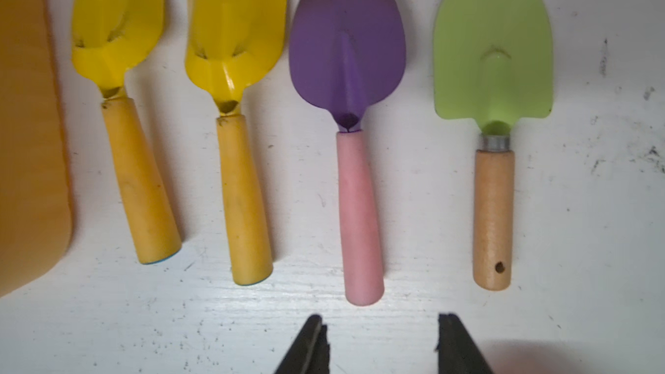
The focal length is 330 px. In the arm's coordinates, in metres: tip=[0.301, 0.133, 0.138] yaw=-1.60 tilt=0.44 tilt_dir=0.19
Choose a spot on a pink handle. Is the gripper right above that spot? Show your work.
Pink handle: at (361, 219)
Where the gripper would land: (399, 215)
Error right in the picture ≈ -0.021 m
Error up in the picture ≈ 0.003 m
Picture right, in the arm's axes = (cos(yaw), sin(yaw)) = (cos(-1.60), sin(-1.60)) = (-0.029, -1.000)
Picture up, in the arm's axes = (-sin(yaw), cos(yaw)) = (1.000, -0.029)
Move = error right * picture right + error up * picture up = -0.021 * (-0.029, -1.000) + 0.003 * (1.000, -0.029) = (0.004, 0.021) m
New position = tip + move = (0.301, 0.133) + (0.004, 0.021) = (0.305, 0.154) m
Distance to move = sqrt(0.004^2 + 0.021^2) = 0.021 m
Lined up (within 0.02 m)? 0.021 >= 0.02, so no
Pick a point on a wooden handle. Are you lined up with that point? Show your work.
Wooden handle: at (494, 216)
Where the gripper would land: (399, 215)
Error right in the picture ≈ 0.057 m
Error up in the picture ≈ 0.006 m
Picture right, in the arm's axes = (cos(yaw), sin(yaw)) = (cos(-1.60), sin(-1.60)) = (-0.029, -1.000)
Picture up, in the arm's axes = (-sin(yaw), cos(yaw)) = (1.000, -0.029)
Move = error right * picture right + error up * picture up = 0.057 * (-0.029, -1.000) + 0.006 * (1.000, -0.029) = (0.004, -0.057) m
New position = tip + move = (0.301, 0.133) + (0.004, -0.057) = (0.305, 0.076) m
Distance to move = sqrt(0.004^2 + (-0.057)^2) = 0.057 m
Lined up (within 0.02 m)? 0.057 >= 0.02, so no
